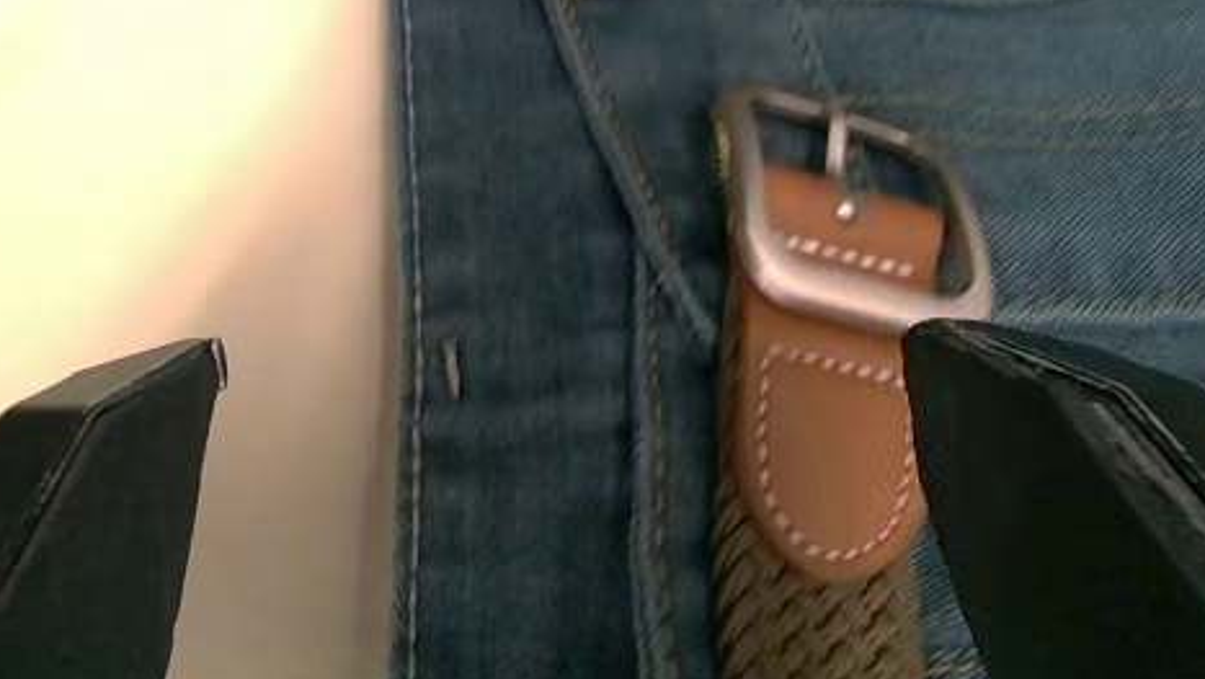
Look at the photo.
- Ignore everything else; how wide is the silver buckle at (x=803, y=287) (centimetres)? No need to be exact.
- About 4 cm
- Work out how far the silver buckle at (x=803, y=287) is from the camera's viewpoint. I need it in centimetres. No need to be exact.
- About 13 cm
